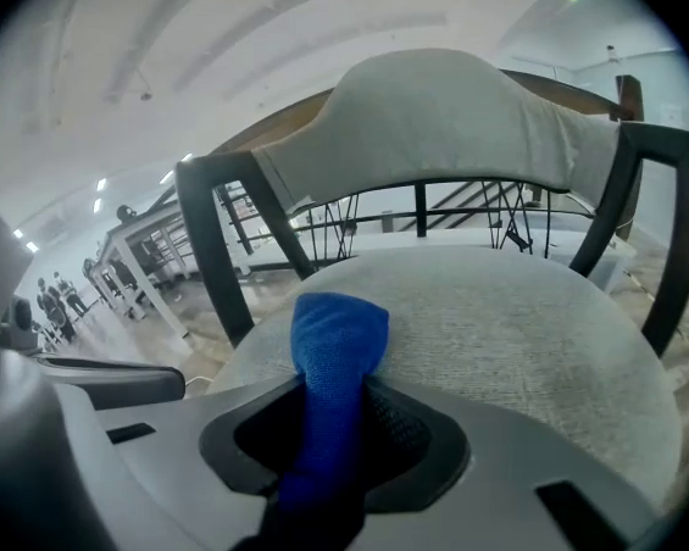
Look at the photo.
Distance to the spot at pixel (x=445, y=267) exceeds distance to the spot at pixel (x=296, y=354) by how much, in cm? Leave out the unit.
10.3
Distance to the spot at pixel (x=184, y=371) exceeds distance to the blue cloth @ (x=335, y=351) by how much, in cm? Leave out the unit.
55.8
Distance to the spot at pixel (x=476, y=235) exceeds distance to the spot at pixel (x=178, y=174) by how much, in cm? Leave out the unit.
83.7
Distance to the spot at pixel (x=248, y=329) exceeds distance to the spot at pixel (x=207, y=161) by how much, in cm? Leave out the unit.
5.0
